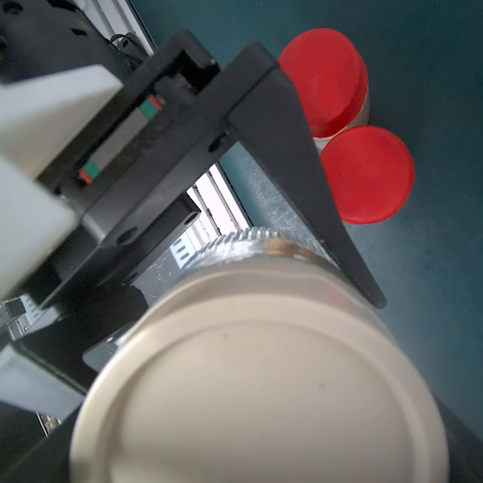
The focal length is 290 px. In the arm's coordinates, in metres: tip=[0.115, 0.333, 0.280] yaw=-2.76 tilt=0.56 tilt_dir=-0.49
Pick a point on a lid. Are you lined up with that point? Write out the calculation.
Lid: pixel (365, 158)
Spot straight below the gripper: (257, 382)
Offset right in the picture ≈ 0.026 m
Offset up in the picture ≈ 0.083 m
Picture right, in the arm's axes = (cos(yaw), sin(yaw)) = (cos(-2.76), sin(-2.76)) = (-0.928, -0.372)
Picture up, in the arm's axes = (-sin(yaw), cos(yaw)) = (0.372, -0.928)
Move = offset right × picture right + offset up × picture up = 0.026 × (-0.928, -0.372) + 0.083 × (0.372, -0.928) = (0.007, -0.087) m
Target = tip + move = (0.115, 0.333) + (0.007, -0.087) = (0.122, 0.246) m
Length of the move = √(0.007² + (-0.087)²) = 0.087 m
Lined up (within 0.02 m)? 0.087 ≥ 0.02, so no
